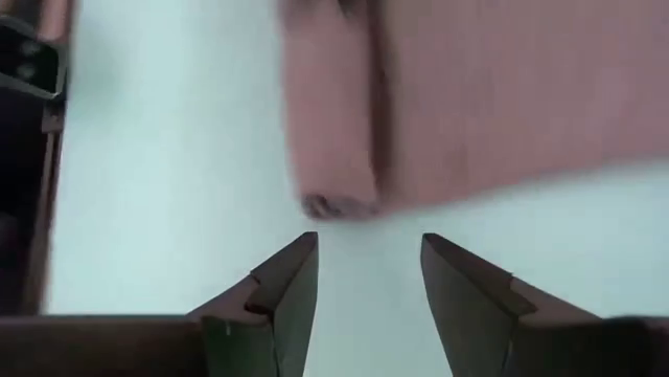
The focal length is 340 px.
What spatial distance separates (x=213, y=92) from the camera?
0.246 metres

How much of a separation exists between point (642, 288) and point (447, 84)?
135 mm

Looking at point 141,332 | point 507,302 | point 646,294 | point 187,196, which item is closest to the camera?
point 141,332

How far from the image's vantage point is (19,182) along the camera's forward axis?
27.8 centimetres

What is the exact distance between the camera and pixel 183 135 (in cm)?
24.7

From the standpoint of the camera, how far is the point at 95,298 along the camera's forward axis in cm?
24.3

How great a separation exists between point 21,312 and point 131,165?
0.141 m

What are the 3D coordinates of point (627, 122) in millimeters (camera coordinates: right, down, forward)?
(143, -33, 166)

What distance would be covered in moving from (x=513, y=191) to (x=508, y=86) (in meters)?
0.058

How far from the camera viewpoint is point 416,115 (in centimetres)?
19.7

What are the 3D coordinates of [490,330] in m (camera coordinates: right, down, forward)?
(0.031, 0.028, 0.067)

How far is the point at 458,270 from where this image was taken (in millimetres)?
79

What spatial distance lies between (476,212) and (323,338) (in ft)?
0.357

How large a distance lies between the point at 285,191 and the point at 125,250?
130 millimetres

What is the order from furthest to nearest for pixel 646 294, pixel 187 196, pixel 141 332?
pixel 187 196
pixel 646 294
pixel 141 332

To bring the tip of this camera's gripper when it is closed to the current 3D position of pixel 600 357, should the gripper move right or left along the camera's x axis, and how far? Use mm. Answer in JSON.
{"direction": "right", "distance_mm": 23}

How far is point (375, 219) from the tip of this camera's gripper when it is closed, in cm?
8.6

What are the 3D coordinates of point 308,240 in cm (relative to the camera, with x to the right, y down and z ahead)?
(-0.8, 1.4, 9.7)

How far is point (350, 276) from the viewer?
0.192m

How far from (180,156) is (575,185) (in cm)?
24.5

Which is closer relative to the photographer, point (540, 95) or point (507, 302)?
point (507, 302)

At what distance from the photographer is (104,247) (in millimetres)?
250

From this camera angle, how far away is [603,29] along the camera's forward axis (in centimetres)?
17.5

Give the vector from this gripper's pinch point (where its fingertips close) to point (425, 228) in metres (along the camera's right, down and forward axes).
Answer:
(0.038, 0.002, 0.076)

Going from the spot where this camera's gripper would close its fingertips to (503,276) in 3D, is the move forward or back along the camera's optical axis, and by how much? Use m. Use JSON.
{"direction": "back", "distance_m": 0.035}

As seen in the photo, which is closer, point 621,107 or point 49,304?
point 621,107

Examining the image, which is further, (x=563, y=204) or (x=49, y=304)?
(x=49, y=304)
